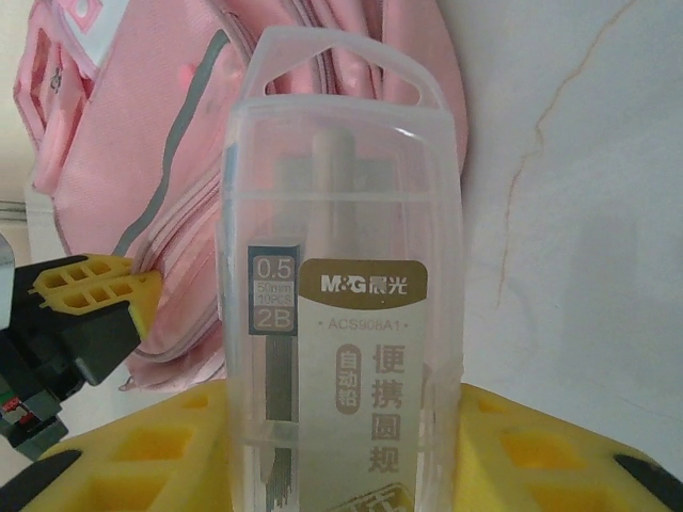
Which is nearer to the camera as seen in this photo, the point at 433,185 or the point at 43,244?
the point at 433,185

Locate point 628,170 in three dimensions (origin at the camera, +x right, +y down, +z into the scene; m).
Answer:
(0.115, -0.034, 0.166)

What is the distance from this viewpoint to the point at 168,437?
0.072 m

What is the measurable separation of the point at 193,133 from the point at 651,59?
0.717ft

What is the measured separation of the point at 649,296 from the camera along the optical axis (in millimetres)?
159

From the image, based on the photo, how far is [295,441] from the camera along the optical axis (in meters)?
0.078

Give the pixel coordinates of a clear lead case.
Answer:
(342, 268)

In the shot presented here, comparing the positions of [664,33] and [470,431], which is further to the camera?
[664,33]

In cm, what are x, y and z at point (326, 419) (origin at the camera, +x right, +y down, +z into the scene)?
(-0.2, 3.0, 7.6)

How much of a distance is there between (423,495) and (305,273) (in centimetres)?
4.7

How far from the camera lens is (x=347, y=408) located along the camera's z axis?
76 millimetres

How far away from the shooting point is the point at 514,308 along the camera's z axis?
19.3 cm

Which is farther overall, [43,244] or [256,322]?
[43,244]

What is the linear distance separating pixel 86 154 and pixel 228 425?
0.937ft

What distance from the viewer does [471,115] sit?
0.688 ft

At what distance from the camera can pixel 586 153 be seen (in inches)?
6.91

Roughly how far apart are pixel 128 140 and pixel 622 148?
0.885 feet

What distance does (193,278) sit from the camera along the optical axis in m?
0.255
